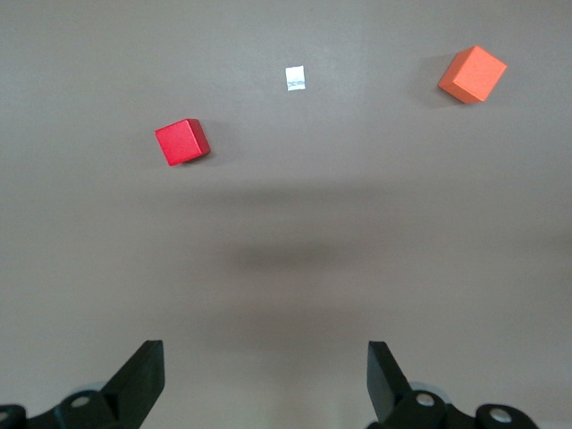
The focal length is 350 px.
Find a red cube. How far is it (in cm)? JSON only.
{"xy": [181, 141], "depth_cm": 45.2}
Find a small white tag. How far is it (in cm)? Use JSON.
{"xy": [296, 78], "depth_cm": 47.5}
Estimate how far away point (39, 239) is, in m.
0.542
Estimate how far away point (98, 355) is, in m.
0.600
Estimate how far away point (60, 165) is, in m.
0.511
